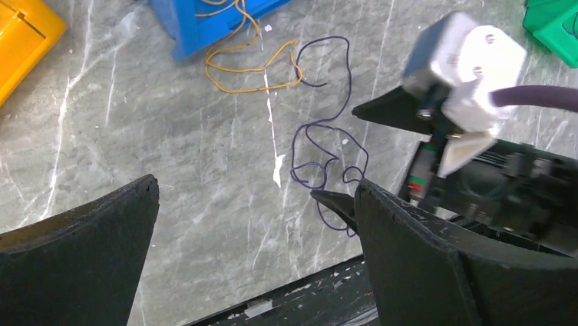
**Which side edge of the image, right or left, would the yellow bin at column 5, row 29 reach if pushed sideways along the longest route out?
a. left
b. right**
b

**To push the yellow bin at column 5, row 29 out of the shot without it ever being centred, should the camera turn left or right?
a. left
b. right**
b

